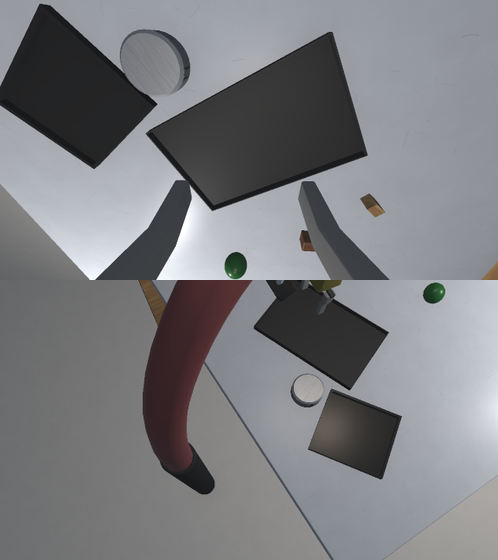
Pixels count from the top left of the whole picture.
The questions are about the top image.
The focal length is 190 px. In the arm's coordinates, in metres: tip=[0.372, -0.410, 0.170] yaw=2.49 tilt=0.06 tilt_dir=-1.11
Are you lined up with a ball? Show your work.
Ball: pixel (235, 265)
Going straight down, the gripper lands at: (253, 96)
Offset right in the image ≈ -0.029 m
Offset up in the image ≈ -0.397 m
Image right, in the arm's axes = (cos(yaw), sin(yaw)) = (cos(2.49), sin(2.49)) = (-0.795, 0.606)
Image up, in the arm's axes = (-sin(yaw), cos(yaw)) = (-0.606, -0.795)
Move = offset right × image right + offset up × image up = -0.029 × (-0.795, 0.606) + (-0.397) × (-0.606, -0.795) = (0.264, 0.298) m
Target = tip + move = (0.372, -0.410) + (0.264, 0.298) = (0.636, -0.112) m
Length of the move = √(0.264² + 0.298²) = 0.398 m
Lined up (within 0.02 m)? 0.398 ≥ 0.02, so no
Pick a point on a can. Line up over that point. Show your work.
Can: pixel (155, 62)
Going straight down, the gripper lands at: (253, 96)
Offset right in the image ≈ -0.129 m
Offset up in the image ≈ 0.049 m
Image right, in the arm's axes = (cos(yaw), sin(yaw)) = (cos(2.49), sin(2.49)) = (-0.795, 0.606)
Image up, in the arm's axes = (-sin(yaw), cos(yaw)) = (-0.606, -0.795)
Move = offset right × image right + offset up × image up = -0.129 × (-0.795, 0.606) + 0.049 × (-0.606, -0.795) = (0.073, -0.117) m
Target = tip + move = (0.372, -0.410) + (0.073, -0.117) = (0.445, -0.527) m
Length of the move = √(0.073² + (-0.117)²) = 0.138 m
Lined up before the move (within 0.02 m)? 0.138 ≥ 0.02, so no
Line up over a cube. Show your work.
Cube: pixel (306, 241)
Going straight down, the gripper lands at: (253, 96)
Offset right in the image ≈ 0.128 m
Offset up in the image ≈ -0.313 m
Image right, in the arm's axes = (cos(yaw), sin(yaw)) = (cos(2.49), sin(2.49)) = (-0.795, 0.606)
Image up, in the arm's axes = (-sin(yaw), cos(yaw)) = (-0.606, -0.795)
Move = offset right × image right + offset up × image up = 0.128 × (-0.795, 0.606) + (-0.313) × (-0.606, -0.795) = (0.088, 0.326) m
Target = tip + move = (0.372, -0.410) + (0.088, 0.326) = (0.460, -0.084) m
Length of the move = √(0.088² + 0.326²) = 0.338 m
Lined up before the move (within 0.02 m)? 0.338 ≥ 0.02, so no
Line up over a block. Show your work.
Block: pixel (372, 205)
Going straight down, the gripper lands at: (253, 96)
Offset right in the image ≈ 0.233 m
Offset up in the image ≈ -0.196 m
Image right, in the arm's axes = (cos(yaw), sin(yaw)) = (cos(2.49), sin(2.49)) = (-0.795, 0.606)
Image up, in the arm's axes = (-sin(yaw), cos(yaw)) = (-0.606, -0.795)
Move = offset right × image right + offset up × image up = 0.233 × (-0.795, 0.606) + (-0.196) × (-0.606, -0.795) = (-0.066, 0.297) m
Target = tip + move = (0.372, -0.410) + (-0.066, 0.297) = (0.306, -0.113) m
Length of the move = √((-0.066)² + 0.297²) = 0.304 m
Lined up before the move (within 0.02 m)? 0.304 ≥ 0.02, so no
